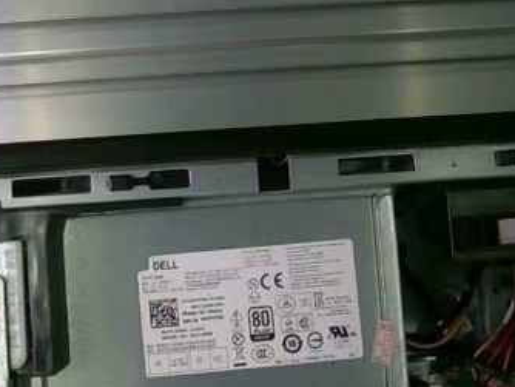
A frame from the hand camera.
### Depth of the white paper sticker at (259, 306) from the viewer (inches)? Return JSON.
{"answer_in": 8.5}

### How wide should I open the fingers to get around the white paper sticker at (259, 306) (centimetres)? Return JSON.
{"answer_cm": 4.2}

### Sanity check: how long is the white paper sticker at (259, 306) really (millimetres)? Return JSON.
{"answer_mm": 77}

